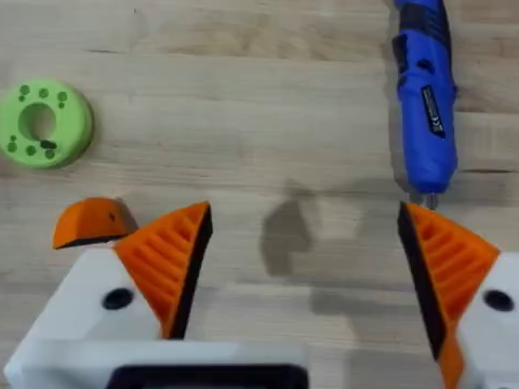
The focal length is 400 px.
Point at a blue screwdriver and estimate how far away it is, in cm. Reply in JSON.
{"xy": [426, 90], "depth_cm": 35.3}
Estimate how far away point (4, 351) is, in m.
0.39
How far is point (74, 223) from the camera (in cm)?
31.8
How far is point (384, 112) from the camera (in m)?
0.40
